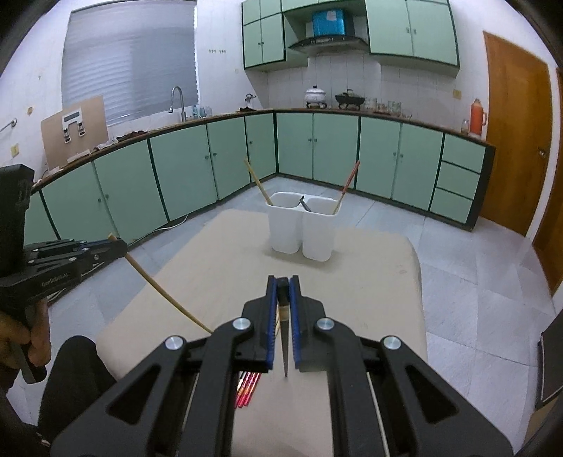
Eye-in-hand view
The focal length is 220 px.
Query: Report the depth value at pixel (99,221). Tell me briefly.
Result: Pixel (99,221) lies at roughly 42.6 in from the camera.
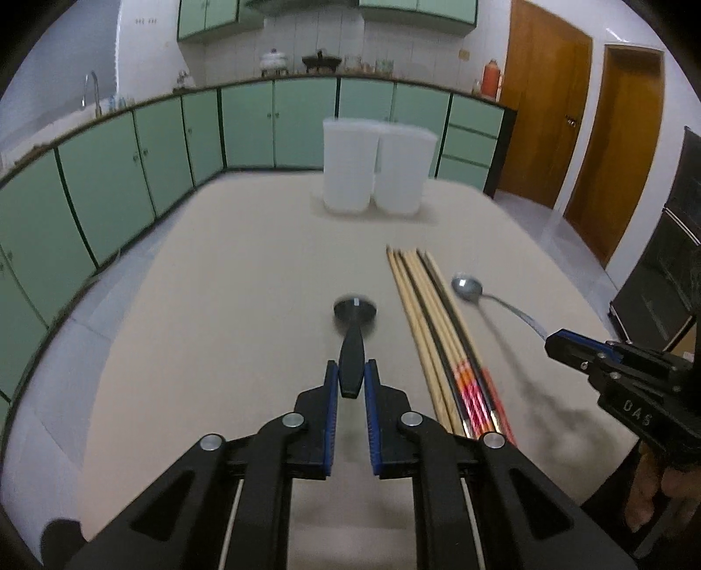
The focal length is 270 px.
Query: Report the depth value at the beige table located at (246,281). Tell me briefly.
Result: The beige table located at (246,281) lies at roughly 10.1 in from the camera.
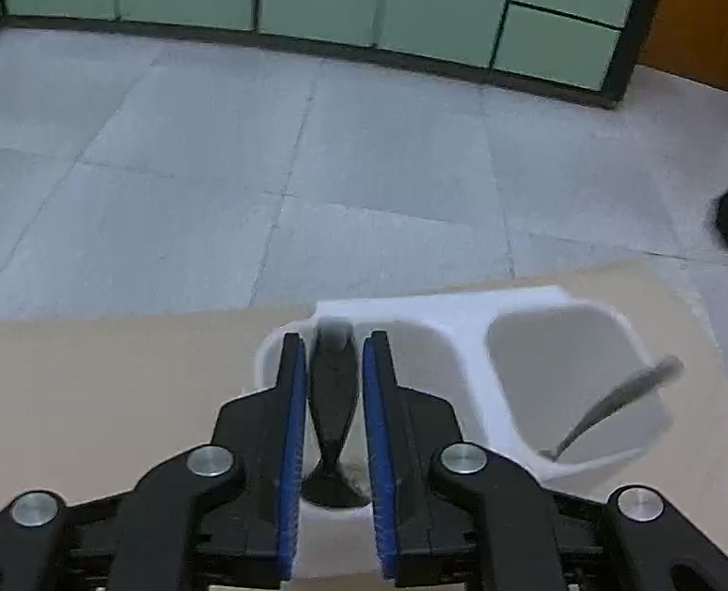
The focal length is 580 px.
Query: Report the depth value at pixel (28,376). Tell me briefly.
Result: Pixel (28,376) lies at roughly 11.4 in from the camera.
